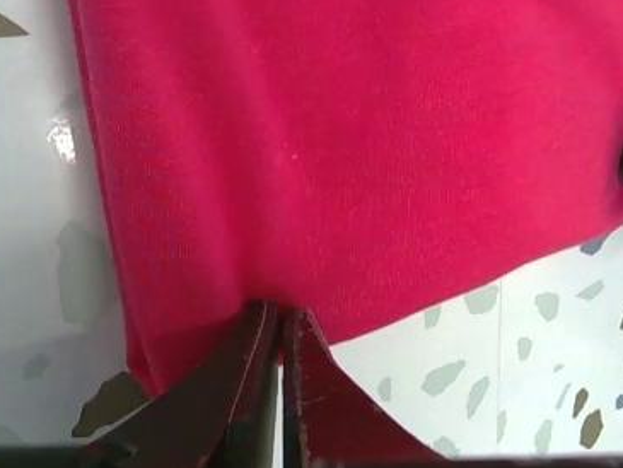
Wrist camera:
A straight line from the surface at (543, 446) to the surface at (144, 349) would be 175 millimeters long.
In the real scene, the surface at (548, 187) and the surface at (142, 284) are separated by 119 millimeters, point to point.
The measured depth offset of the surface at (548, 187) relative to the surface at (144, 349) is 54 millimeters.
